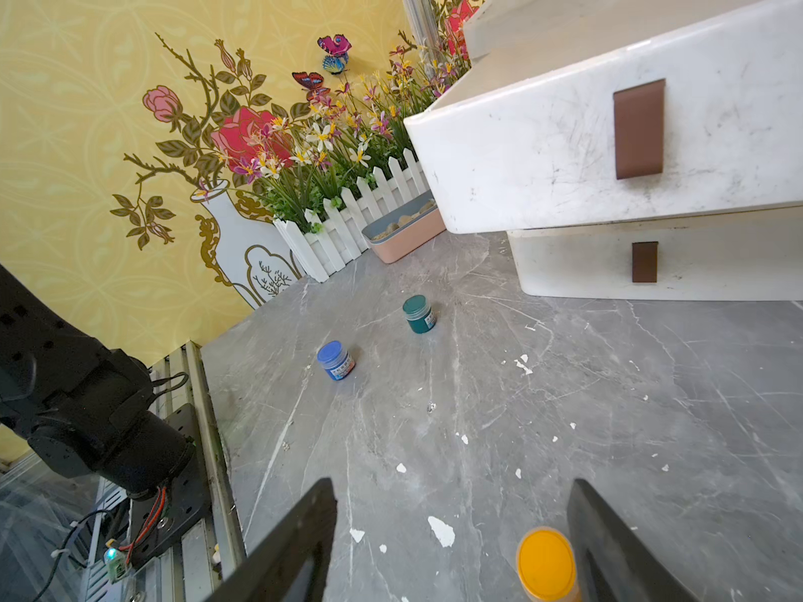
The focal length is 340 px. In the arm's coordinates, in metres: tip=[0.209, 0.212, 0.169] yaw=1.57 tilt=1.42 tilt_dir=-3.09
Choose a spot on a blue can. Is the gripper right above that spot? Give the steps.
Blue can: at (336, 360)
Where the gripper would land: below the image
Gap right in the image: about -0.171 m
Gap up in the image: about 0.228 m
Image right, in the arm's axes = (cos(yaw), sin(yaw)) = (cos(1.57), sin(1.57)) = (0.001, 1.000)
Image up, in the arm's axes = (-sin(yaw), cos(yaw)) = (-1.000, 0.001)
Move = gap right * image right + gap up * image up = -0.171 * (0.001, 1.000) + 0.228 * (-1.000, 0.001) = (-0.228, -0.171) m
New position = tip + move = (0.209, 0.212) + (-0.228, -0.171) = (-0.019, 0.041) m
Distance to move = sqrt((-0.228)^2 + (-0.171)^2) = 0.285 m
Lined up (within 0.02 m)? 0.285 >= 0.02, so no
